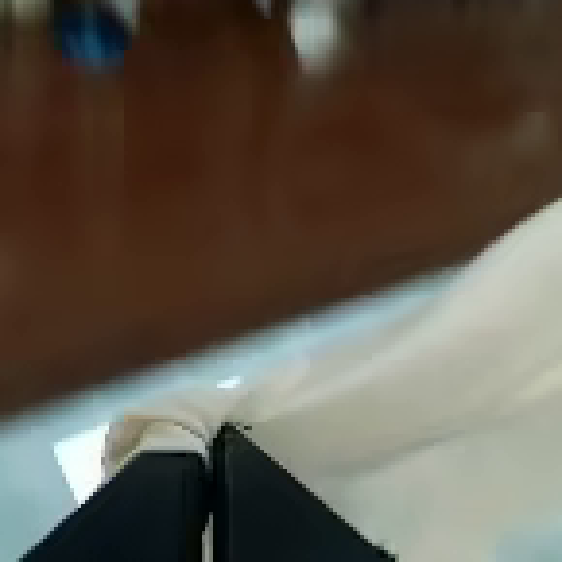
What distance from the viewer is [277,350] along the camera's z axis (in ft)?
3.081

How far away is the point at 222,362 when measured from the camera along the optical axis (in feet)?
2.985

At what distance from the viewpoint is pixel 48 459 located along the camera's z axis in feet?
2.581

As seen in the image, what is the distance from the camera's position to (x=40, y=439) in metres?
0.799
